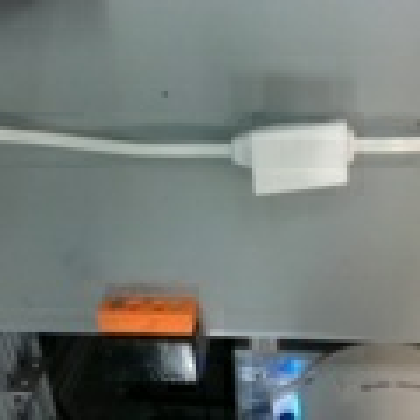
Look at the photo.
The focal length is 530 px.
0.014 m of clearance, enough for the boxy connector?
Answer:
nope
What would a ruler say the boxy connector is, lengthwise? A rough figure will do.
Answer:
~0.05 m
Estimate how far from the lens the boxy connector is. A rough figure will do.
Answer:
~0.24 m
